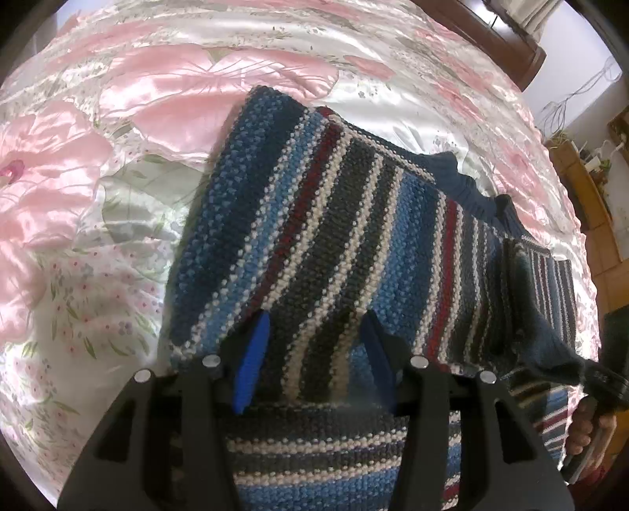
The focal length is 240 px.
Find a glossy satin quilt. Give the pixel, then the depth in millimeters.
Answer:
(165, 118), 110 millimeters

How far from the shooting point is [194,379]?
0.207 feet

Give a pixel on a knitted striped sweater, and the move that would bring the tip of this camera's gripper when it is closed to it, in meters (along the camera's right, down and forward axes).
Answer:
(315,220), offset (0.000, -0.055, -0.005)

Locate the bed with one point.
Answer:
(98,197)

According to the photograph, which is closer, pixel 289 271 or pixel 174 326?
pixel 174 326

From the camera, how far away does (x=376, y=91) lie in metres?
0.185

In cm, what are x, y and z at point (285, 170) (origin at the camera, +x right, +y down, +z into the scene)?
(-1.6, -4.7, 12.3)

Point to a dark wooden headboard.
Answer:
[507, 43]

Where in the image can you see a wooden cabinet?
(586,204)

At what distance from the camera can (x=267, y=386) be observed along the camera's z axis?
0.097 metres

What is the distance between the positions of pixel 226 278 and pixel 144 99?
0.457ft

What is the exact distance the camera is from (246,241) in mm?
106

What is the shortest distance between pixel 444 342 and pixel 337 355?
0.260 feet

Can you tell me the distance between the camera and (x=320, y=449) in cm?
8.7

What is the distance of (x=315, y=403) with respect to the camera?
100mm

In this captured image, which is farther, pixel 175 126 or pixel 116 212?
pixel 175 126

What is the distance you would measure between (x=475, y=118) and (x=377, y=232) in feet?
1.423

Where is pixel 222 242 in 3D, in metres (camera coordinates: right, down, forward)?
(-0.041, -0.007, 0.101)

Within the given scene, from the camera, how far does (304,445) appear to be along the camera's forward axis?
0.086 meters

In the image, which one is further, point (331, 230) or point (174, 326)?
point (331, 230)

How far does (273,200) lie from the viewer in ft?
0.383

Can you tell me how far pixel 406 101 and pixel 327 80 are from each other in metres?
0.089
